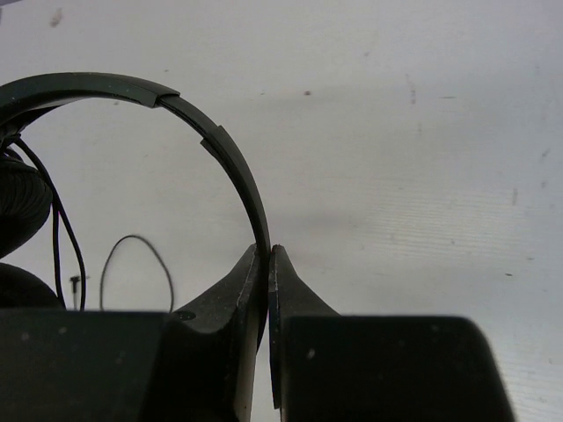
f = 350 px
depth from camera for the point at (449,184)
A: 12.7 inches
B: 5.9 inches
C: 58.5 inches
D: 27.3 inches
A

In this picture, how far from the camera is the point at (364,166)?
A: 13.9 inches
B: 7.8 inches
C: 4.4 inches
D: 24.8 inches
A

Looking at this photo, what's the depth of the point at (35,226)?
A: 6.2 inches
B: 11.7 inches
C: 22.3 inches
A

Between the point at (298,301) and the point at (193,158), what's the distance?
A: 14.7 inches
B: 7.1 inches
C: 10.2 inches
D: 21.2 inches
A

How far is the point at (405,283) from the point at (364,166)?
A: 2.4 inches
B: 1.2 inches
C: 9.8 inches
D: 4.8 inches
D

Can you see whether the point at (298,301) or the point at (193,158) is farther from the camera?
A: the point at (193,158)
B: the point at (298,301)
A

